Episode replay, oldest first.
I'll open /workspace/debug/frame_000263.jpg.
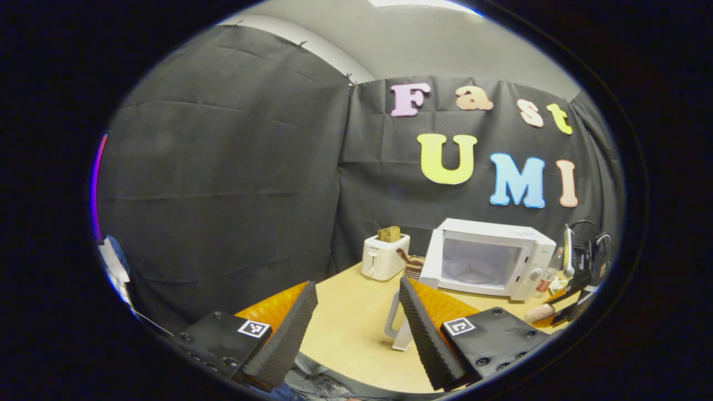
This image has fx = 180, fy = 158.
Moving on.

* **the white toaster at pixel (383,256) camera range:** 63.7 cm
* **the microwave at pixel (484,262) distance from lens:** 51.2 cm
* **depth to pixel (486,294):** 42.5 cm
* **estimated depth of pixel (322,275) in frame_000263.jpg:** 104.3 cm
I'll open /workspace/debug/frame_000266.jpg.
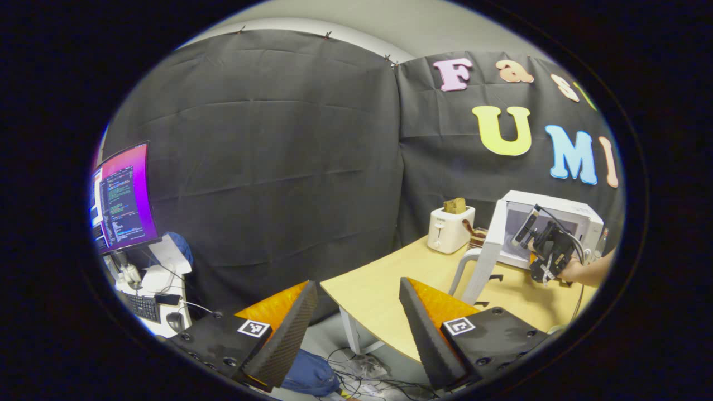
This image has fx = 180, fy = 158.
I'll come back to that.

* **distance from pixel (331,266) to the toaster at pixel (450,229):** 63.1 cm
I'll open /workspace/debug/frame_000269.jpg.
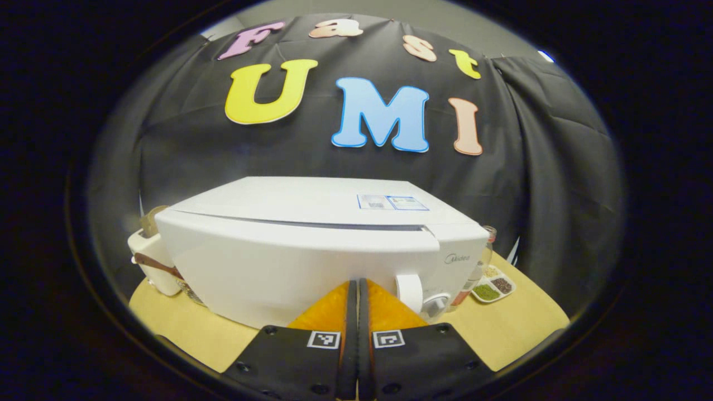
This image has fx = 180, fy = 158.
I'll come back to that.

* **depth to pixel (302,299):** 15.7 cm
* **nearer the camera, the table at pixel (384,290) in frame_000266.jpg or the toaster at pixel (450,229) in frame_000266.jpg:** the table
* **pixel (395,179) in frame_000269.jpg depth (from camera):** 64.7 cm
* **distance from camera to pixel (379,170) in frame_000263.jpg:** 109.7 cm
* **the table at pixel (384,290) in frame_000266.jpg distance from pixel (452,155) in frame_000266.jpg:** 90.2 cm
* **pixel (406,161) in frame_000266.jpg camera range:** 111.3 cm
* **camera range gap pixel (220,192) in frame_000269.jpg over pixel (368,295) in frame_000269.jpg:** 13.0 cm
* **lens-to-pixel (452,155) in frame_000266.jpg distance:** 91.4 cm
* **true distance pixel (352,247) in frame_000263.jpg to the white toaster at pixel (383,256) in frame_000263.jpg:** 55.9 cm
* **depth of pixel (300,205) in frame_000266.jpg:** 76.8 cm
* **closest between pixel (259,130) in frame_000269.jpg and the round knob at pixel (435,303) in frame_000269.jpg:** the round knob at pixel (435,303) in frame_000269.jpg
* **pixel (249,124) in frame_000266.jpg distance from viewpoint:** 58.6 cm
